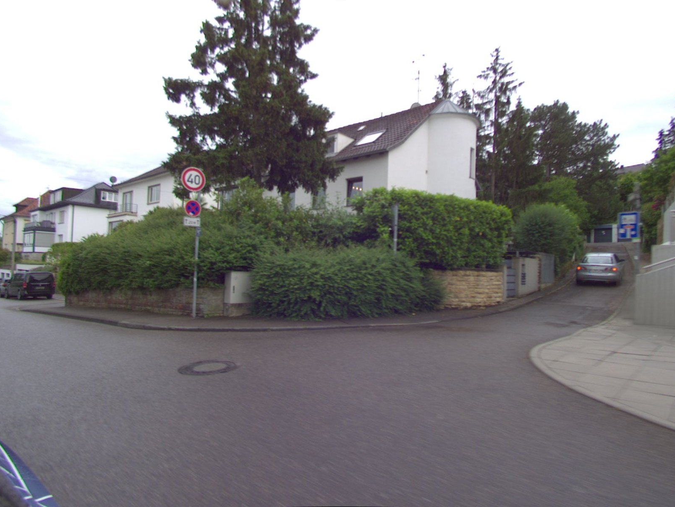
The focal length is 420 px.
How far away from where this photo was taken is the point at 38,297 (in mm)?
28705

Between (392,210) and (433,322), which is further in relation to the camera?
(392,210)

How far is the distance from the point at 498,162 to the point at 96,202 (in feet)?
176

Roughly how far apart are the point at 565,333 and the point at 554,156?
3846 cm

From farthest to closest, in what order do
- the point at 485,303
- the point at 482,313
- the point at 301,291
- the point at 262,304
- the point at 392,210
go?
the point at 485,303 > the point at 482,313 > the point at 392,210 > the point at 262,304 > the point at 301,291

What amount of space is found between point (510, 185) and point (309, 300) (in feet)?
109

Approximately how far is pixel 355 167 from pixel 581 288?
11.7 metres

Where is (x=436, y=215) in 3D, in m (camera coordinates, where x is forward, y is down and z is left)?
(12.51, -1.10, -2.96)

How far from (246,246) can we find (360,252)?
303 centimetres

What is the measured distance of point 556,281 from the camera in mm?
20131

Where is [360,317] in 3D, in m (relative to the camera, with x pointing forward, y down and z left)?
(10.84, 1.60, -0.58)

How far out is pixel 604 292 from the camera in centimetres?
1745

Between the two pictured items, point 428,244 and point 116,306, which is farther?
point 116,306

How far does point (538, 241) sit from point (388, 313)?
35.0 ft

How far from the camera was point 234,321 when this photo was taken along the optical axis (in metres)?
10.6

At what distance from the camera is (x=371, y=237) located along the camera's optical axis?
13.2 metres

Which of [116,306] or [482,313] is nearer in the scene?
[482,313]

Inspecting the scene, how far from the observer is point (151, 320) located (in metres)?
11.3

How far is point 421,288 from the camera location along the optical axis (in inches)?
492

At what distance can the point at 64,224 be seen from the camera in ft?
186

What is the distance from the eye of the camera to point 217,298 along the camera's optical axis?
11123 mm

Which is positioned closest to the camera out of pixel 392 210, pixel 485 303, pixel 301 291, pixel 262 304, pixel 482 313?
pixel 301 291

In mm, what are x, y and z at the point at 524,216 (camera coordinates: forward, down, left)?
(18846, -1595, -8420)
